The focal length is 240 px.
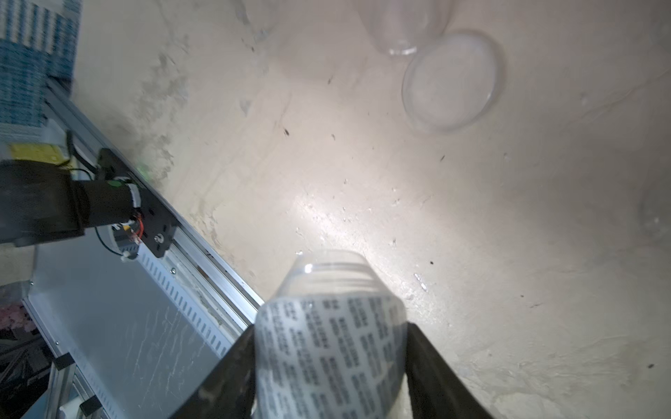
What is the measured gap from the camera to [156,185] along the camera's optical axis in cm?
35.5

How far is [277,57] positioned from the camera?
9.67 inches

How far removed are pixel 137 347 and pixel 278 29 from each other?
0.535 meters

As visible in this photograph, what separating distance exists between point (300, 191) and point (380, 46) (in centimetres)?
14.5

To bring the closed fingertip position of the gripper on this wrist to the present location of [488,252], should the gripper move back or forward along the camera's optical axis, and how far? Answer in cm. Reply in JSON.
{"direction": "forward", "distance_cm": 9.5}

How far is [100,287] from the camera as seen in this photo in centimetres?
45.5

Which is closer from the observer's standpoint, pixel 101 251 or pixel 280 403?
pixel 280 403

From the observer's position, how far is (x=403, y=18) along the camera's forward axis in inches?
7.63

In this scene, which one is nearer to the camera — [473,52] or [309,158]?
[473,52]

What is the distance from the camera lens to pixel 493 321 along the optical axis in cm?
19.4

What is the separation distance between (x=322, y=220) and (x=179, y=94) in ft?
0.828

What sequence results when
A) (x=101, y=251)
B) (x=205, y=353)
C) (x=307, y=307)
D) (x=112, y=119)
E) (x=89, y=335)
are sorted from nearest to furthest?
1. (x=307, y=307)
2. (x=205, y=353)
3. (x=112, y=119)
4. (x=101, y=251)
5. (x=89, y=335)

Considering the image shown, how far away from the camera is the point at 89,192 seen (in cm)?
31.2

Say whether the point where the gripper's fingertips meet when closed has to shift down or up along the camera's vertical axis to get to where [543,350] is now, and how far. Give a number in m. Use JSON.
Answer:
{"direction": "down", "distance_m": 0.053}

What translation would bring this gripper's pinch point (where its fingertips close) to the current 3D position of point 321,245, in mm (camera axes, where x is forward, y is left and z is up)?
(155, 11, 13)

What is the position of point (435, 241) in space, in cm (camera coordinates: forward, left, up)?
(20.5, -9.0, -2.8)

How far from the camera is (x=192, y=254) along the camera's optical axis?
1.121ft

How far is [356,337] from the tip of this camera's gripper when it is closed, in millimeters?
29

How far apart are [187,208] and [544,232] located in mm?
393

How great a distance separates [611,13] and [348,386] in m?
0.248

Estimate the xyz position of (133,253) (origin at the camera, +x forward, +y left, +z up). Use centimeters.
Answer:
(39.4, 33.2, -7.2)

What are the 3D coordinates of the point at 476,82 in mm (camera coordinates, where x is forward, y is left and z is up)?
(179, -110, 89)

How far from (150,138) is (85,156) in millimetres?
193

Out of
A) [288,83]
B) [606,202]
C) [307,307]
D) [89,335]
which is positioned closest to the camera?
[307,307]

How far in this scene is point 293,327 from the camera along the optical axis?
0.231 ft

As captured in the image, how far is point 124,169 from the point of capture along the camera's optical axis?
1.220 ft

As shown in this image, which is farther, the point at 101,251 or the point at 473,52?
the point at 101,251
